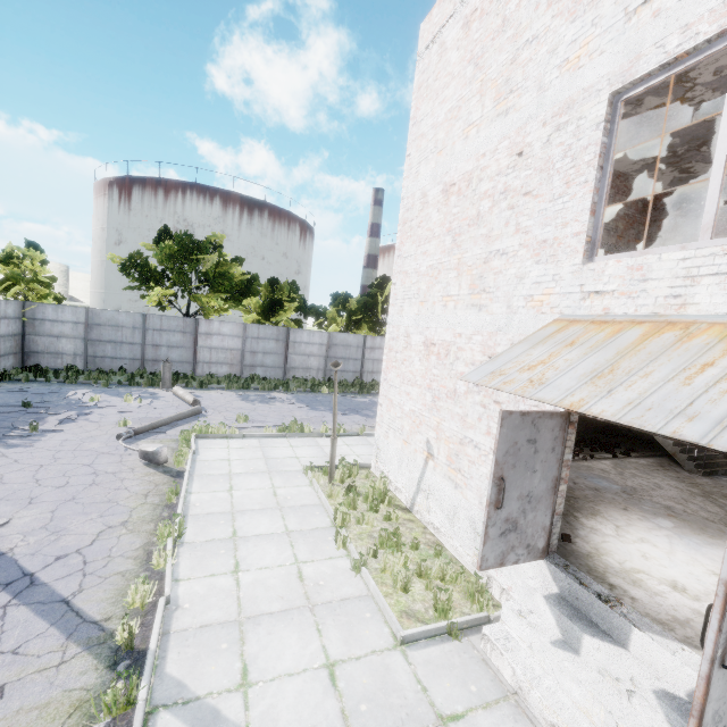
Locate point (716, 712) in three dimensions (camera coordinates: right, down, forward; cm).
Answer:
(262, 259, 270)

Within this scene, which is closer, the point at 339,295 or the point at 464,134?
the point at 464,134

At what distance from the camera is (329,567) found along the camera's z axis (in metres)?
6.38

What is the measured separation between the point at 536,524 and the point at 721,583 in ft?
8.60

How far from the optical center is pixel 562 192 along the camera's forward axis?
5340 millimetres

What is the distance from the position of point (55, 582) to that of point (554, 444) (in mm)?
7531

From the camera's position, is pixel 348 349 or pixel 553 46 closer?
pixel 553 46

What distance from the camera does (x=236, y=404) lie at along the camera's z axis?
56.5ft

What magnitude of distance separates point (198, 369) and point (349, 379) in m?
10.5

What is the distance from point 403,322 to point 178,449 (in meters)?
7.30

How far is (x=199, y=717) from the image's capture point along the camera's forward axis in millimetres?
3805

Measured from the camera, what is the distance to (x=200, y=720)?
3.78 m

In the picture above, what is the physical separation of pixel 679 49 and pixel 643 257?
2.27 meters

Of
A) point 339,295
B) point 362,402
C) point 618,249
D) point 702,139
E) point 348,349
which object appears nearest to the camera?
point 702,139

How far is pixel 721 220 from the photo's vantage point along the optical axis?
11.8 metres

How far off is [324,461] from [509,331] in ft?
23.8

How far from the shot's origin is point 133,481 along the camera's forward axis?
8.73 metres

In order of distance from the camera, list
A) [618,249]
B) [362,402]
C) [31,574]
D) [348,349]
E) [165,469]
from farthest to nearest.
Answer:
1. [348,349]
2. [362,402]
3. [618,249]
4. [165,469]
5. [31,574]

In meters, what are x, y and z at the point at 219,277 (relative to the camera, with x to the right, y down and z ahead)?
(-9.72, -5.80, 24.58)

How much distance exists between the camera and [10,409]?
1291 cm

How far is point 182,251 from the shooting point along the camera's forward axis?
23.0 metres

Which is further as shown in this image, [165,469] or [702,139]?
[165,469]

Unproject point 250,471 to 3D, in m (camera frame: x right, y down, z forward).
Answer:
(-3.09, 2.97, 9.95)
